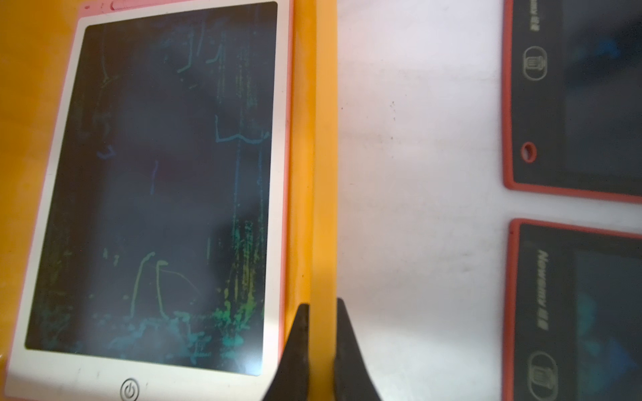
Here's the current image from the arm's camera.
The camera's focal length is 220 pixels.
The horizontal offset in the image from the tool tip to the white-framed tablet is 9.9 cm to the left.
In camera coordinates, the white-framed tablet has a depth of 13.5 cm.
